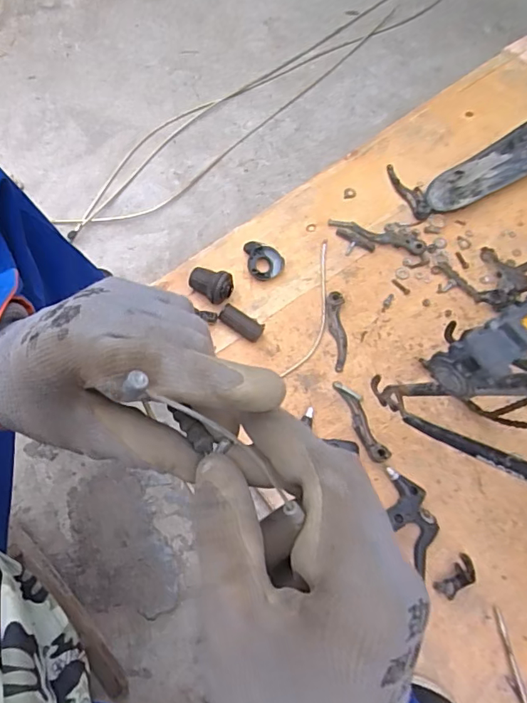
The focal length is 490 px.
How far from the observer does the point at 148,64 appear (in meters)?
0.950

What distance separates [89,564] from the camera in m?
0.655

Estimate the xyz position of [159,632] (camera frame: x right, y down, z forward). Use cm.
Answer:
(-13.8, 35.3, 64.6)

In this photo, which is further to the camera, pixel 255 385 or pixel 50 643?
pixel 50 643

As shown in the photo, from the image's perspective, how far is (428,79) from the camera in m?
1.020

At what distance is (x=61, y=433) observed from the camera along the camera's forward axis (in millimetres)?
229

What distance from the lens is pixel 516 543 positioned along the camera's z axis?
722 millimetres

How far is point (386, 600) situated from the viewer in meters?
0.181

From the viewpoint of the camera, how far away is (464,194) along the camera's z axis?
0.878 m

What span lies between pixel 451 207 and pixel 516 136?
0.198 meters

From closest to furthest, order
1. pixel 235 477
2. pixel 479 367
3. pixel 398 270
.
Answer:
pixel 235 477, pixel 479 367, pixel 398 270

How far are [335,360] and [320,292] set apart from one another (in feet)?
0.372

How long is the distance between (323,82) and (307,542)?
1018mm

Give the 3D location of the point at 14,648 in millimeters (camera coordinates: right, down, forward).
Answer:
(-136, 160, 264)

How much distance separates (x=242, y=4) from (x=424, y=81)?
425 mm

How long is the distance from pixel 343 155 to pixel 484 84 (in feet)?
1.043

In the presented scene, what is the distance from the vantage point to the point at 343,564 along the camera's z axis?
0.180 meters

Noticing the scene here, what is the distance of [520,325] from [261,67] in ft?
2.943

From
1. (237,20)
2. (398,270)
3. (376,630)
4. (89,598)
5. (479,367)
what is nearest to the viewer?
(376,630)

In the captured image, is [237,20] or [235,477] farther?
[237,20]

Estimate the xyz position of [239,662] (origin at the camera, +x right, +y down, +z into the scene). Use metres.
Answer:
(-0.011, 0.110, 0.188)

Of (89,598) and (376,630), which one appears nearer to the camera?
(376,630)

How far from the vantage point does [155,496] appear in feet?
2.275
